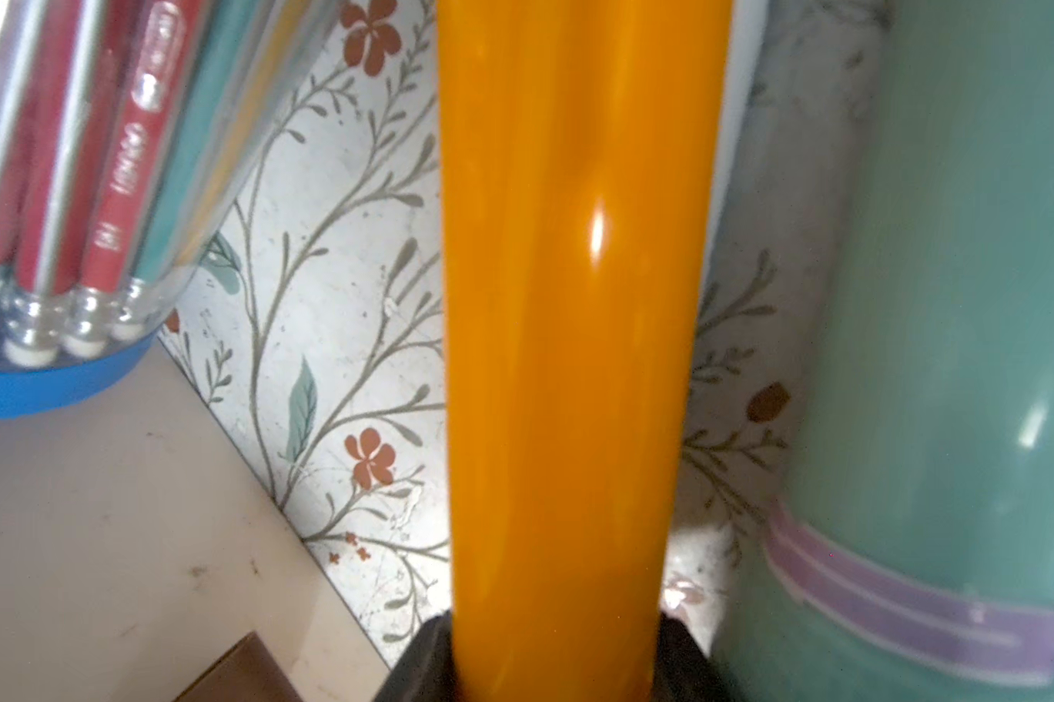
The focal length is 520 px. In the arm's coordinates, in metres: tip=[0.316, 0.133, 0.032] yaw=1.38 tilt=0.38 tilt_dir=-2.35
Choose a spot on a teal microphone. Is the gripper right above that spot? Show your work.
Teal microphone: at (1002, 299)
Going straight down, the gripper lands at: (598, 559)
Gap right in the image ≈ 0.052 m
Gap up in the image ≈ 0.064 m
Image right, in the arm's axes = (cos(yaw), sin(yaw)) = (cos(1.38), sin(1.38)) = (0.190, 0.982)
Image up, in the arm's axes = (-sin(yaw), cos(yaw)) = (-0.982, 0.190)
Move = gap right · image right + gap up · image up = 0.052 · (0.190, 0.982) + 0.064 · (-0.982, 0.190) = (-0.053, 0.063) m
New position = tip + move = (0.316, 0.133) + (-0.053, 0.063) = (0.263, 0.196) m
Distance to move = √((-0.053)² + 0.063²) = 0.082 m
Lined up (within 0.02 m)? 0.082 ≥ 0.02, so no
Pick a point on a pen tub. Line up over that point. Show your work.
Pen tub: at (2, 137)
Going straight down, the gripper lands at: (598, 559)
Gap right in the image ≈ -0.075 m
Gap up in the image ≈ 0.081 m
Image right, in the arm's axes = (cos(yaw), sin(yaw)) = (cos(1.38), sin(1.38)) = (0.190, 0.982)
Image up, in the arm's axes = (-sin(yaw), cos(yaw)) = (-0.982, 0.190)
Move = gap right · image right + gap up · image up = -0.075 · (0.190, 0.982) + 0.081 · (-0.982, 0.190) = (-0.094, -0.058) m
New position = tip + move = (0.316, 0.133) + (-0.094, -0.058) = (0.222, 0.075) m
Distance to move = √((-0.094)² + (-0.058)²) = 0.110 m
Lined up before the move (within 0.02 m)? 0.110 ≥ 0.02, so no
